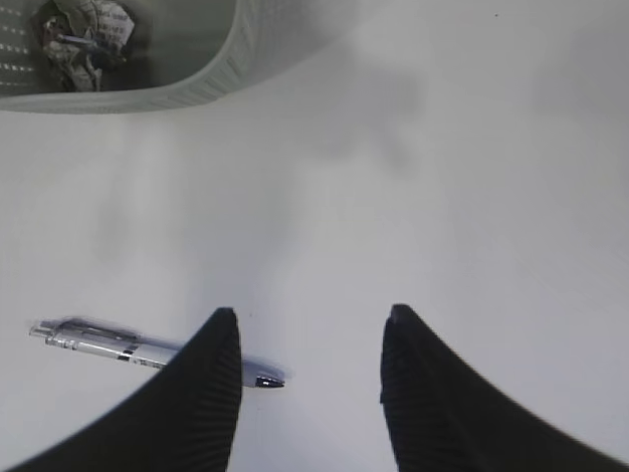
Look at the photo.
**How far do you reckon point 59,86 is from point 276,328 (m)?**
0.174m

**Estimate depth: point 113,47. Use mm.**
265mm

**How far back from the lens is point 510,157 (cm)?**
27.7cm

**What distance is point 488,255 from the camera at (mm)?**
282mm

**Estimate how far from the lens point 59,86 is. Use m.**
0.251m

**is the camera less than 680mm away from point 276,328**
Yes

